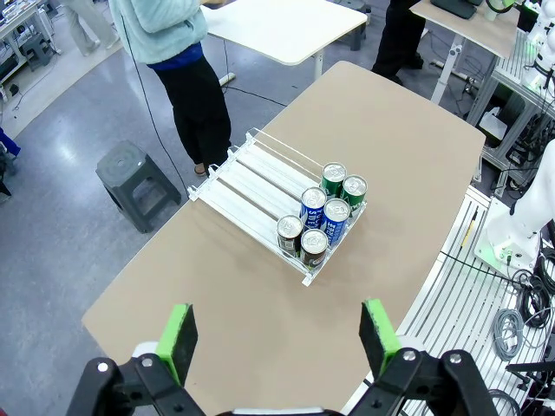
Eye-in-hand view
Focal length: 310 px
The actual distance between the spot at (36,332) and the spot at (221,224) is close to 5.5 ft.
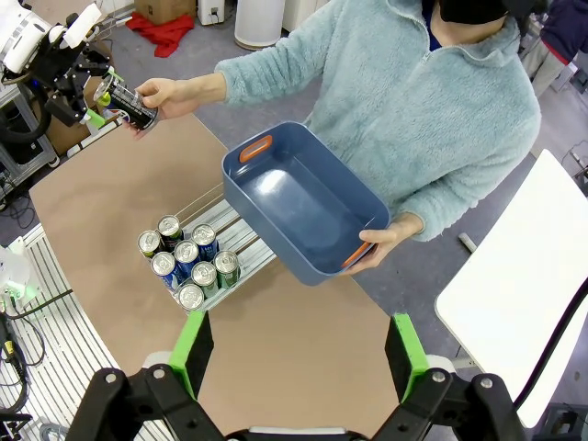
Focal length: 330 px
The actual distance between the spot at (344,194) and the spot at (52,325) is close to 3.0 ft.
